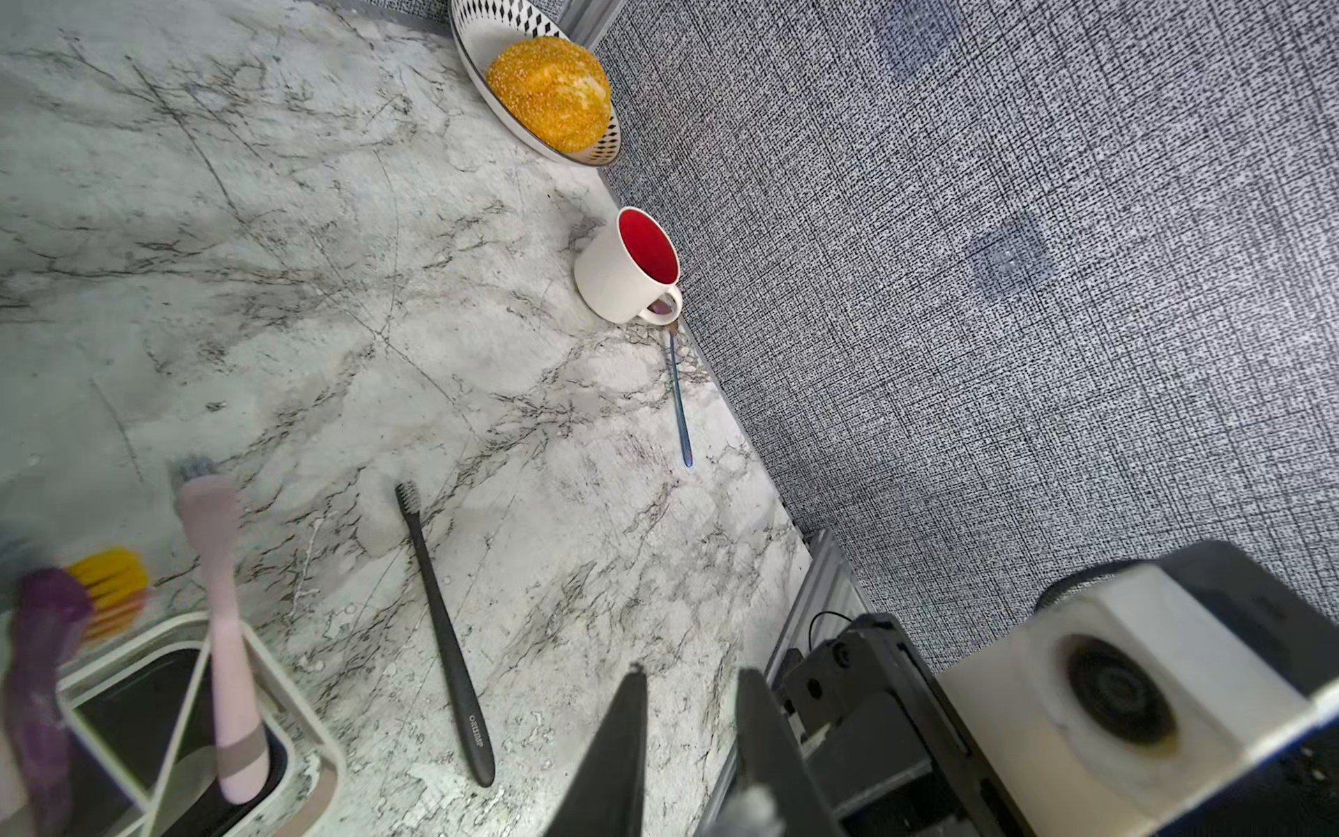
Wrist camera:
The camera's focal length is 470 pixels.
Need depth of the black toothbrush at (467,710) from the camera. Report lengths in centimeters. 28 cm.
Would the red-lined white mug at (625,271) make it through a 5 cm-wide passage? no
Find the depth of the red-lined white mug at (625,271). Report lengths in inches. It's 17 in away.
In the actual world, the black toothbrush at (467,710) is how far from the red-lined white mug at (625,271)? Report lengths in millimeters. Close to 347 mm.
